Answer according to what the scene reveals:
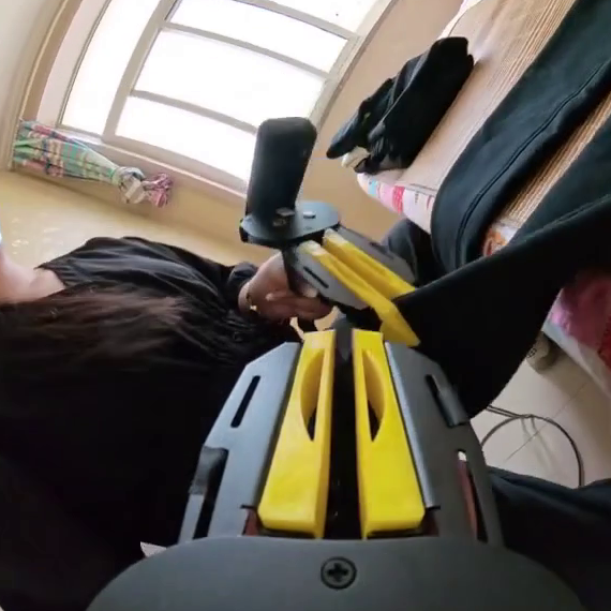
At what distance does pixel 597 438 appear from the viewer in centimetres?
59.2

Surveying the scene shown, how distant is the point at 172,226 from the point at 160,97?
0.99 meters

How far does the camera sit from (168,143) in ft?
6.37

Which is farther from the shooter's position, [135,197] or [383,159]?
[135,197]

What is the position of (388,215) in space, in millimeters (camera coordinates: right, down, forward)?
(545, -610, 1939)

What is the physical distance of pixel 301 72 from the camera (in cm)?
172.8

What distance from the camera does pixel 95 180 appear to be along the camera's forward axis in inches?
67.72

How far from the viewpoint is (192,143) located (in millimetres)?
1950

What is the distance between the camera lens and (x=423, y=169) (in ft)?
2.15

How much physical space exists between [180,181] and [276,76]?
3.130 ft

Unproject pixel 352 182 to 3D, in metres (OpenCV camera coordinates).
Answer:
(0.286, -0.797, 1.862)

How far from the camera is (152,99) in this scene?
1.78m

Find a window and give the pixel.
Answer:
[219,53]

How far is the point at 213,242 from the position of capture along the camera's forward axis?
201.2cm

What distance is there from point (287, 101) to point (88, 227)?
1496mm

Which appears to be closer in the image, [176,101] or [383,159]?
[383,159]

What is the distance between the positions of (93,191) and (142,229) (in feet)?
1.88

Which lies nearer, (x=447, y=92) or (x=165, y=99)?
(x=447, y=92)
